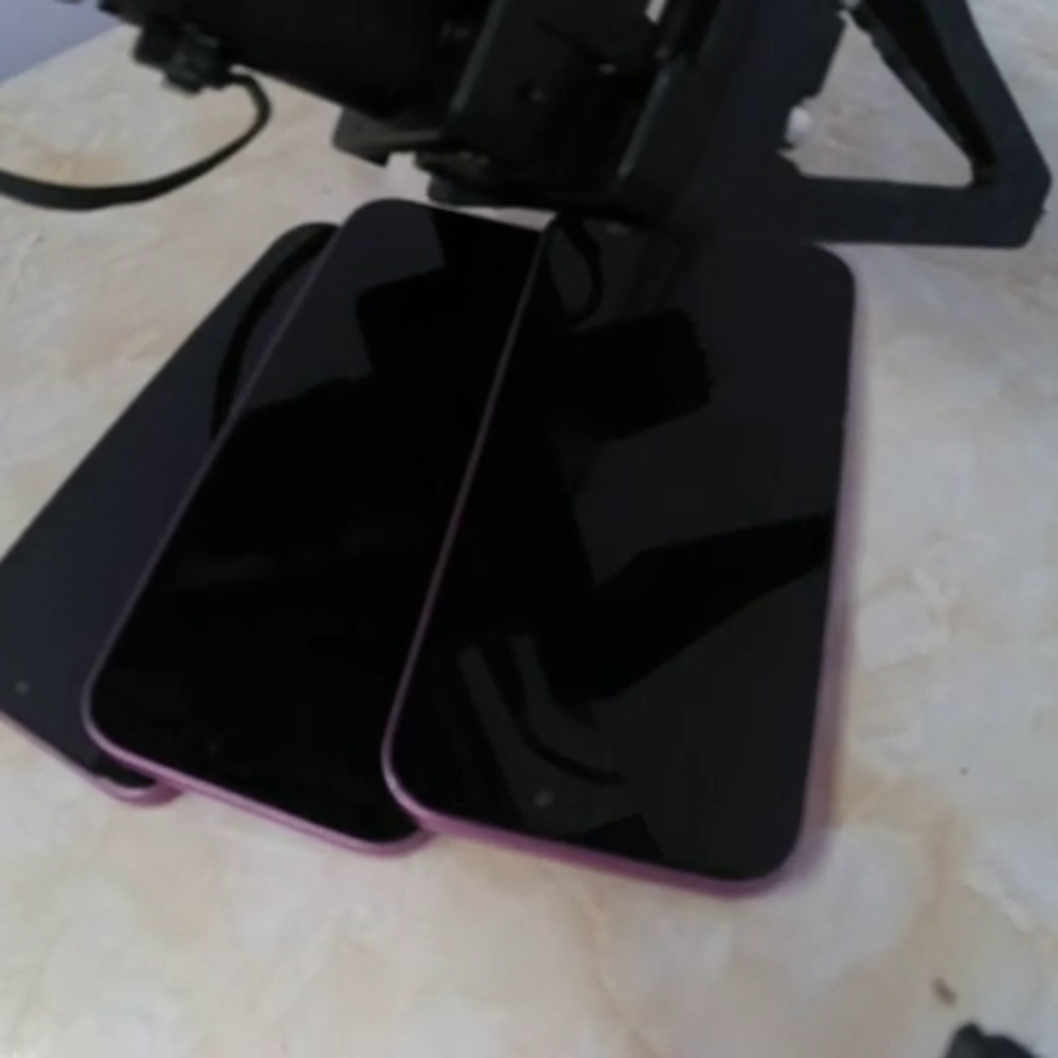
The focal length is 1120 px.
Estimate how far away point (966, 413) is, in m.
0.219
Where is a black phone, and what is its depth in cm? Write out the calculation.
Pixel: (609, 704)
Opposite edges: (458, 516), (829, 578)
Span in pixels = sqrt((829 - 458)**2 + (578 - 516)**2) = 376 px
Physical span ~ 6.9 cm
Distance = focal length * physical span / span in pixels = 1120 * 6.9 / 376 = 20.6 cm
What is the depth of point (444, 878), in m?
0.191
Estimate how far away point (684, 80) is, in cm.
13.5
